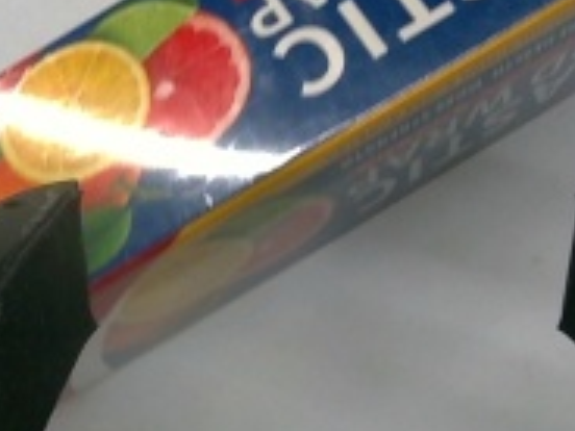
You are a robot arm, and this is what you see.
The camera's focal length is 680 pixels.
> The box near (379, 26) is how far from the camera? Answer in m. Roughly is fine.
0.13
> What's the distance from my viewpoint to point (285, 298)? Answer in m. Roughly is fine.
0.17
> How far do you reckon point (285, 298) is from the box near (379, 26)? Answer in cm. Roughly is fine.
7
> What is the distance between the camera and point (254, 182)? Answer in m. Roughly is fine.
0.12
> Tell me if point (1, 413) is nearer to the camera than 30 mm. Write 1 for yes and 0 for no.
0
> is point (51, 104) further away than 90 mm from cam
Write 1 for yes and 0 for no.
1
